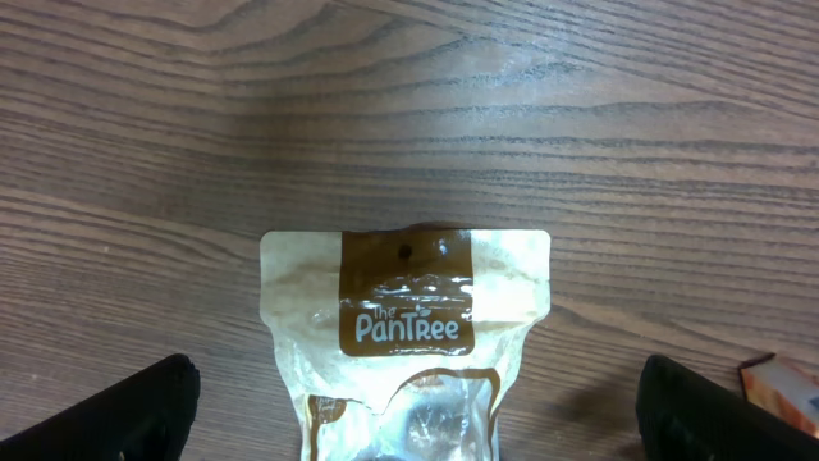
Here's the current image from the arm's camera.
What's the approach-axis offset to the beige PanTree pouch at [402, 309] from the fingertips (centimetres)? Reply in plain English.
Counting only the direction the gripper points, the beige PanTree pouch at [402, 309] is ahead of the jaw tips by 10.5 cm.
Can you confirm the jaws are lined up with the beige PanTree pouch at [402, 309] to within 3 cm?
No.
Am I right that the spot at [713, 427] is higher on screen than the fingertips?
No.
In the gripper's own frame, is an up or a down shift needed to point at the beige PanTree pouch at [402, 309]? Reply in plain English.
For pointing at the beige PanTree pouch at [402, 309], the required vertical shift in the end effector's frame is down.
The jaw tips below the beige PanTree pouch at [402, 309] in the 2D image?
Yes.
